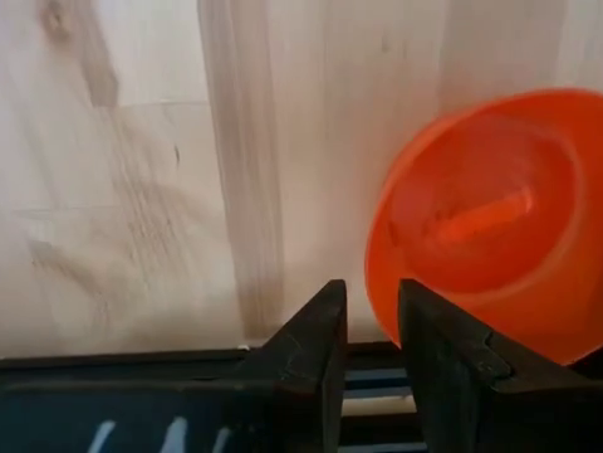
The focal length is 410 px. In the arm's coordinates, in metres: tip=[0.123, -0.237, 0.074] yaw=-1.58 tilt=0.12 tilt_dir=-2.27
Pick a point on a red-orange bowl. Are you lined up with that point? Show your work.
Red-orange bowl: pixel (534, 220)
Where the gripper would land: (341, 194)
Offset right in the image ~ 0.095 m
Offset up in the image ~ -0.016 m
Image right, in the arm's axes = (cos(yaw), sin(yaw)) = (cos(-1.58), sin(-1.58)) = (-0.009, -1.000)
Image up, in the arm's axes = (-sin(yaw), cos(yaw)) = (1.000, -0.009)
Move = offset right * image right + offset up * image up = 0.095 * (-0.009, -1.000) + (-0.016) * (1.000, -0.009) = (-0.017, -0.095) m
Target = tip + move = (0.123, -0.237) + (-0.017, -0.095) = (0.106, -0.332) m
Distance to move = sqrt((-0.017)**2 + (-0.095)**2) = 0.097 m
Lined up (within 0.02 m)? 0.097 >= 0.02, so no
